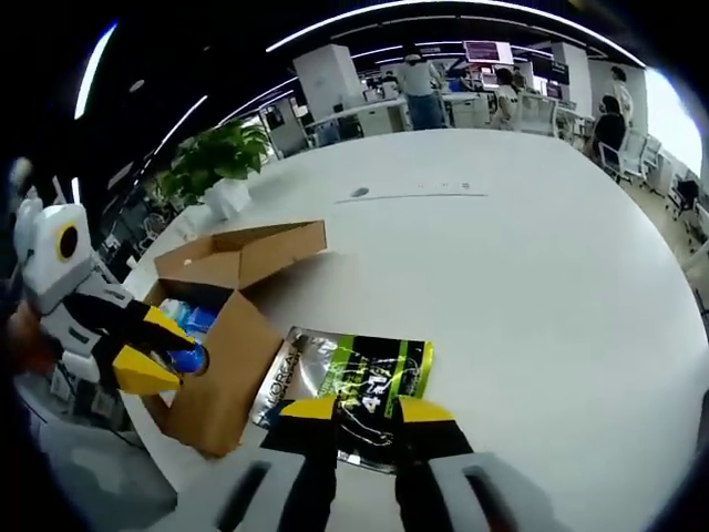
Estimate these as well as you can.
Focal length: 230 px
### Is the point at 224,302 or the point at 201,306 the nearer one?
point at 224,302

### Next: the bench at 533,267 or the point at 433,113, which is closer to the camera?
bench at 533,267

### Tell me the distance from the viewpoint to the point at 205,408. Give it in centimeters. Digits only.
15.2

